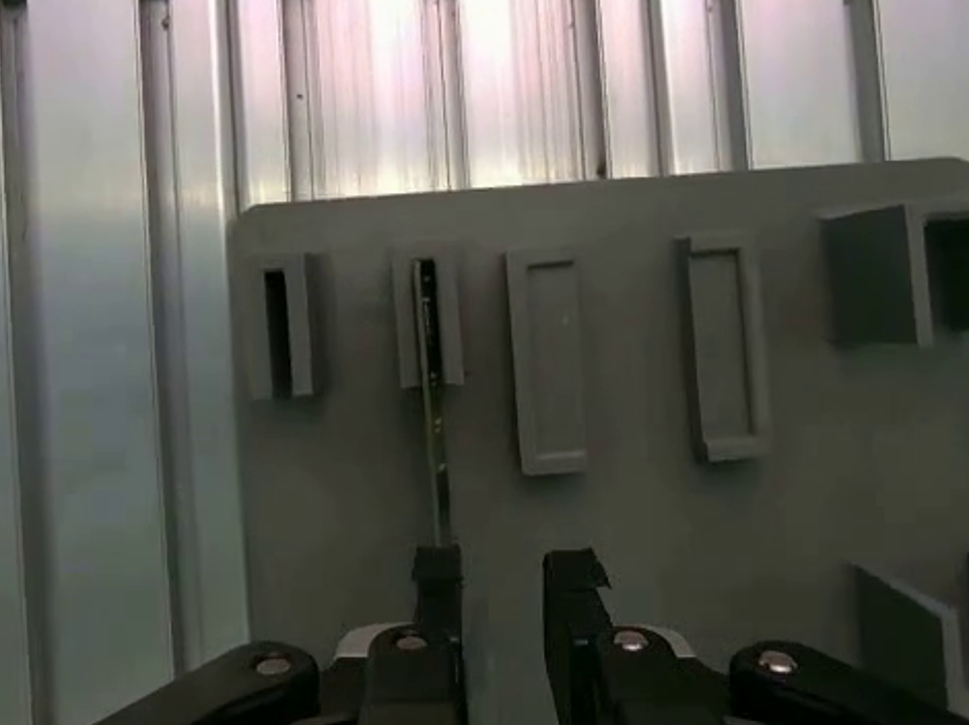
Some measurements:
<question>Tell me the actual length of the narrow slotted block seen at (541, 274). Measure in inches. No need to be exact.</question>
<answer>2 in</answer>
<question>What distance is the narrow slotted block seen at (541, 274) from the camera at, in inches? No need to be exact.</question>
<answer>8 in</answer>
<question>Wider than 0.3 in? I mean the narrow slotted block seen at (541, 274).</question>
<answer>Yep</answer>
